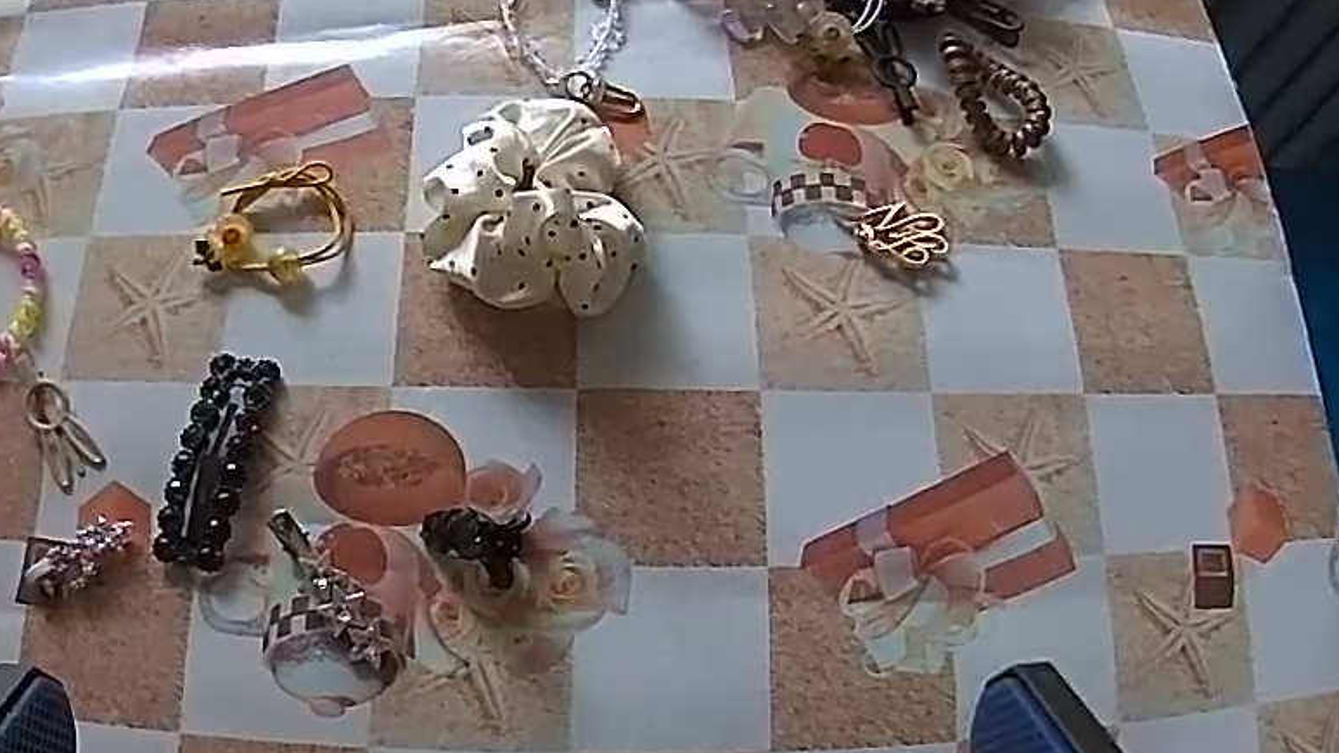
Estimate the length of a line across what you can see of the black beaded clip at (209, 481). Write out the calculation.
Actual size ≈ 8.1 cm
Edge pixels: (181, 568), (251, 357)
Apparent size = √((251 - 181)² + (568 - 357)²) = 222 px
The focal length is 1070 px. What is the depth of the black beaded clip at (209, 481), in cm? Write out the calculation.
Depth = focal length × actual size / apparent size = 1070 × 8.1 / 222 = 39.0 cm
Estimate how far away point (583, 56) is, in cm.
43.5
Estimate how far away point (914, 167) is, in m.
0.410
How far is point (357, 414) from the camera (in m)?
0.378
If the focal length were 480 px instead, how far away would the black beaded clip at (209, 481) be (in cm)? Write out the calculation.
Depth = focal length × actual size / apparent size = 480 × 8.1 / 222 = 17.5 cm
